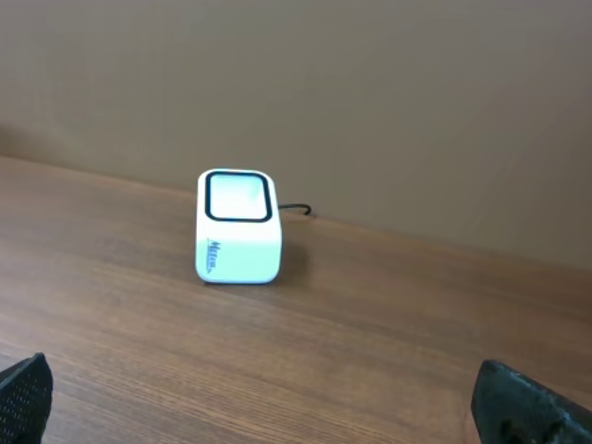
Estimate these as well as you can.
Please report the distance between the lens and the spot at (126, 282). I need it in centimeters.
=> 44.4cm.
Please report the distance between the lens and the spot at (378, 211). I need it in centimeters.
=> 63.1cm.
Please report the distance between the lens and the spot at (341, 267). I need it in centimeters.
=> 52.7cm.
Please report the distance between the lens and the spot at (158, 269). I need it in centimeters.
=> 47.3cm.
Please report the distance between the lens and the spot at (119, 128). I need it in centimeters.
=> 66.5cm.
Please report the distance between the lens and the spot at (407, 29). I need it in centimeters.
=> 52.6cm.
